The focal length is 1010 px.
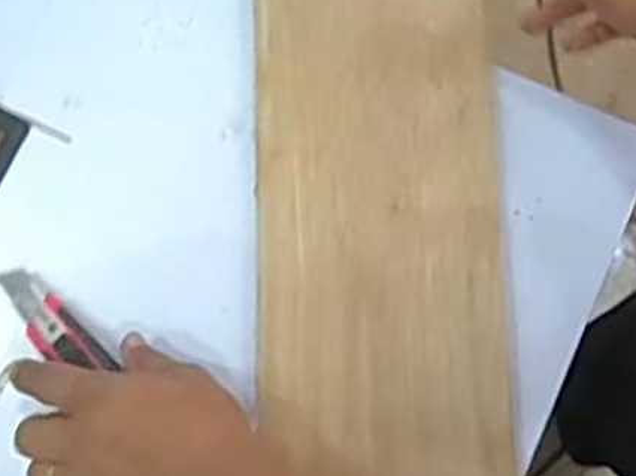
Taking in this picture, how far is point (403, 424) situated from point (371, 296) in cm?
7.8

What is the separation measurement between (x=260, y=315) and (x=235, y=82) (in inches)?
6.13

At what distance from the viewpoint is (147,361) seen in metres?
0.585

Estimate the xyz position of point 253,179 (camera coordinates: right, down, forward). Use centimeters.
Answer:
(-4.2, -3.8, 65.7)

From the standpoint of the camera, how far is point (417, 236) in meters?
0.629

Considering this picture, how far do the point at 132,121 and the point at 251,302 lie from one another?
0.144m

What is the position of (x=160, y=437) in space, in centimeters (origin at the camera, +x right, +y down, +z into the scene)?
(-8.1, 10.2, 53.0)

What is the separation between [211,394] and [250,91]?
0.698 feet

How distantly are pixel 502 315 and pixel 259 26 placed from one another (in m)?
0.240

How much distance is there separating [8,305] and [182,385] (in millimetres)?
155

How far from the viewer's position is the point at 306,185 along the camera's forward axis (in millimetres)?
633

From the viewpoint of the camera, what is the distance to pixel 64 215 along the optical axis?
64.9cm

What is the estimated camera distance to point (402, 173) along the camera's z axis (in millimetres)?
632

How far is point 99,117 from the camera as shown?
26.12 inches

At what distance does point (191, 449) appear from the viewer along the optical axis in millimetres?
522

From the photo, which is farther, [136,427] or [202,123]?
[202,123]

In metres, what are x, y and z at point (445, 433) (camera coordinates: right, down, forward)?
(0.076, 0.115, 0.611)

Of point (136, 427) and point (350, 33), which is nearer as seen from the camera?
point (136, 427)

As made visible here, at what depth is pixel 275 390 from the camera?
2.010ft

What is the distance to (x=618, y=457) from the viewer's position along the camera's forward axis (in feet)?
2.965
